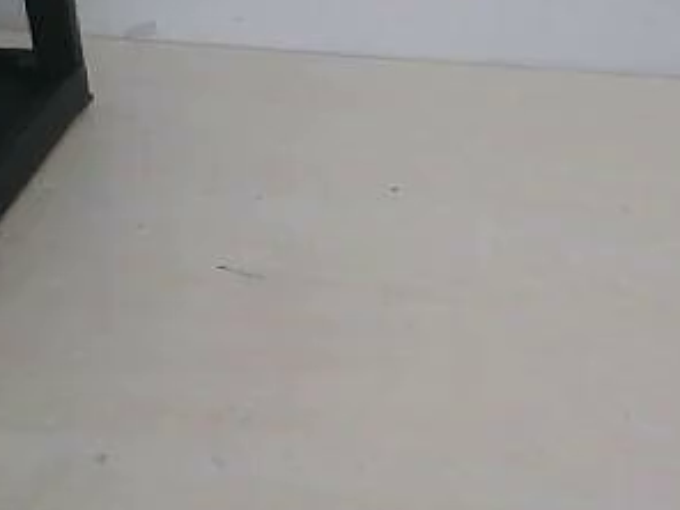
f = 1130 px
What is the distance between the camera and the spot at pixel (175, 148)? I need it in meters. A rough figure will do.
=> roughly 0.60 m
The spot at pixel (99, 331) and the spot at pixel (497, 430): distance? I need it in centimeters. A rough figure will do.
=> roughly 16 cm
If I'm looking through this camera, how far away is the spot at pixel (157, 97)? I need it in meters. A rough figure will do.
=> roughly 0.65 m
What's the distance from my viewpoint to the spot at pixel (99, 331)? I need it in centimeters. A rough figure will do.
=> roughly 46 cm
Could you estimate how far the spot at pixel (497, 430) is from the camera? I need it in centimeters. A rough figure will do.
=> roughly 40 cm
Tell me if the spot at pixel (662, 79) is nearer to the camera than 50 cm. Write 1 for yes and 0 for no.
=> 0
